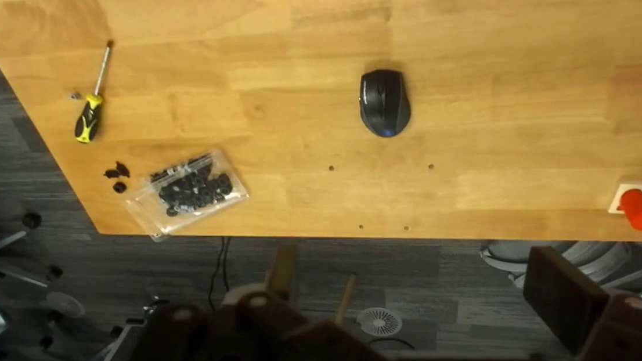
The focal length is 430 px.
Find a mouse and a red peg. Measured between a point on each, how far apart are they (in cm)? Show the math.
Mouse: pixel (383, 97), depth ≈ 58.4 cm
Red peg: pixel (638, 206), depth ≈ 60.1 cm
Difference across the image ≈ 39.2 cm
Depth difference = 60.1 - 58.4 = 1.7 cm
Distance = √(difference across the image² + depth difference²) = √(39.2² + 1.7²) = 39.2 cm
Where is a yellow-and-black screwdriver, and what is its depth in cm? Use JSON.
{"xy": [89, 121], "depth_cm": 70.1}
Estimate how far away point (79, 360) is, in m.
2.705
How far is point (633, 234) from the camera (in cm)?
68.4
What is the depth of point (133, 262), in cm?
205.9
